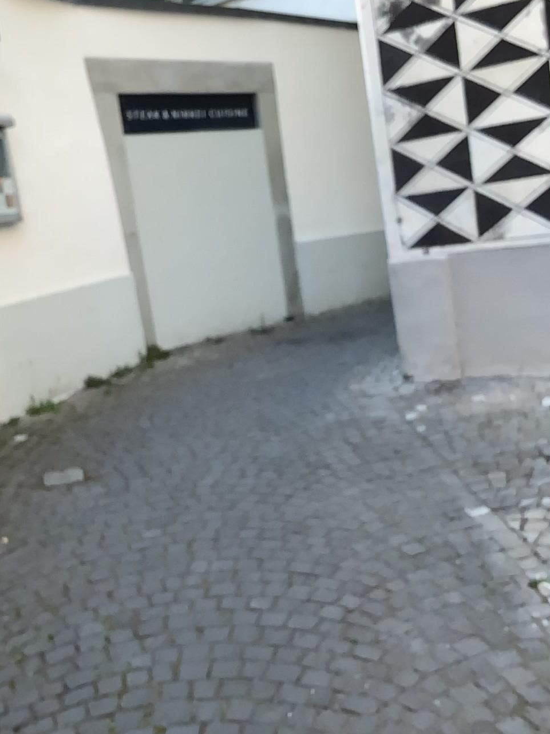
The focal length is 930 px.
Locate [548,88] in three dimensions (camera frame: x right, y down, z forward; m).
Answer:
(1.24, -1.26, 4.17)

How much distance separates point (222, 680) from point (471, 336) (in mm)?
2792

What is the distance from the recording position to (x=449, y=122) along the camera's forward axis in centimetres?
449

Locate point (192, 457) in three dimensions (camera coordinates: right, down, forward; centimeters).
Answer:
(-37, 40, 412)

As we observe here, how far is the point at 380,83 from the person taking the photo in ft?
15.3

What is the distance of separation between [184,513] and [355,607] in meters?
1.01

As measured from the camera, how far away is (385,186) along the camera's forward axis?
4.82m

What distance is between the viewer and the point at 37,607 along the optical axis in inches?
111

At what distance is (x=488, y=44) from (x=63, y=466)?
9.00 feet

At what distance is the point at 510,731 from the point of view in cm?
205

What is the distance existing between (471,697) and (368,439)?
1.98 metres

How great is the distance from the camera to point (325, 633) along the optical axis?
251 centimetres

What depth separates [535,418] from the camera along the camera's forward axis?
13.0 feet

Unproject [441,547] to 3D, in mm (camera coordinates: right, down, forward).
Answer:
(527, 572, 2974)

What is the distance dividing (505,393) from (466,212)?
0.91 meters

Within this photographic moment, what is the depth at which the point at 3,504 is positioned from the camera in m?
3.72

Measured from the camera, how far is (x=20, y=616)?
2761mm
